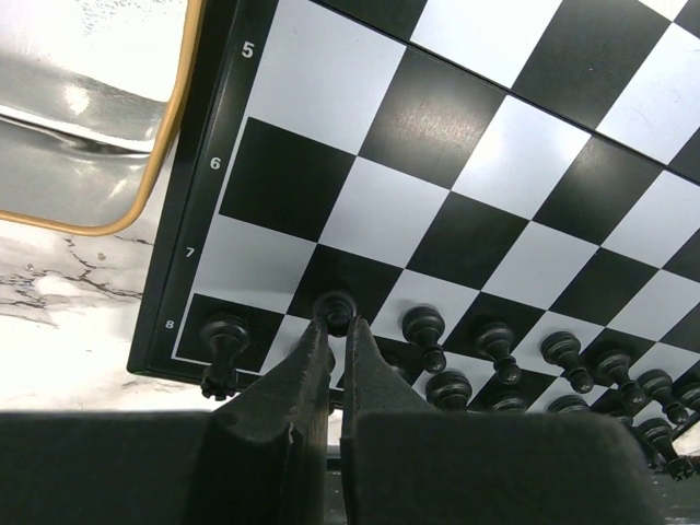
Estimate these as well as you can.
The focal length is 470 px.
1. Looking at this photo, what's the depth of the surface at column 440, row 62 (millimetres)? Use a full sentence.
The depth at the surface at column 440, row 62 is 122 millimetres.
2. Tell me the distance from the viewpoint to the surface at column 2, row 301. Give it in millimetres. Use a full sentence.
The range from the camera to the surface at column 2, row 301 is 170 millimetres.
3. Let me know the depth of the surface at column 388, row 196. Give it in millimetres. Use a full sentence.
The surface at column 388, row 196 is at a depth of 143 millimetres.
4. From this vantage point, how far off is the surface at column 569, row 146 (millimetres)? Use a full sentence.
The surface at column 569, row 146 sits 140 millimetres from the camera.
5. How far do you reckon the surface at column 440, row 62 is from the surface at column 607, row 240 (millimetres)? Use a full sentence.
The distance separating the surface at column 440, row 62 and the surface at column 607, row 240 is roughly 90 millimetres.
